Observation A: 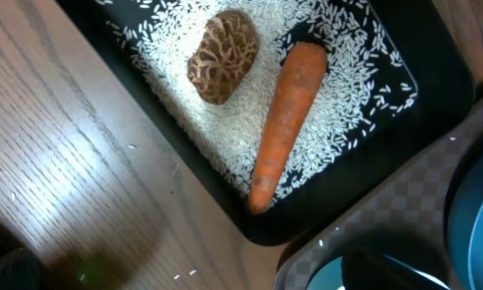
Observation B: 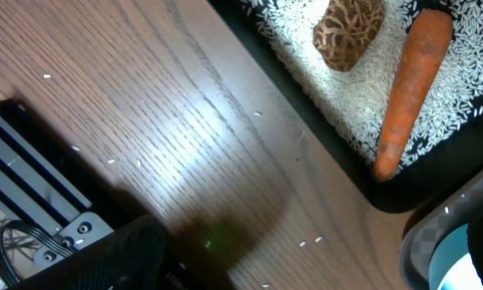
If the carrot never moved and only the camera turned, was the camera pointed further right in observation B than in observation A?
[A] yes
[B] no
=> B
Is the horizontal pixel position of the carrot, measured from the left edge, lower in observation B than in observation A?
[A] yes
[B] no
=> B
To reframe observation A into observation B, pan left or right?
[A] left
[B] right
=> A
